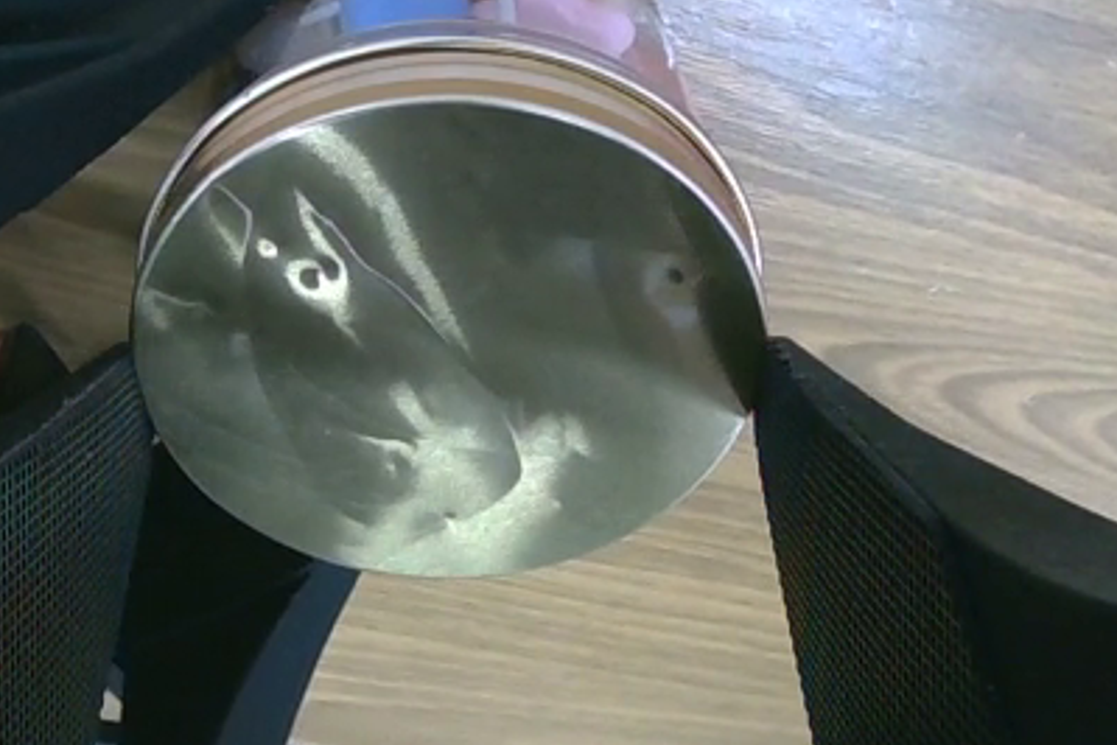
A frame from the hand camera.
I'm about to grab the shiny metal lid. How wide is it? Tell me briefly.
I'd estimate 0.077 metres.

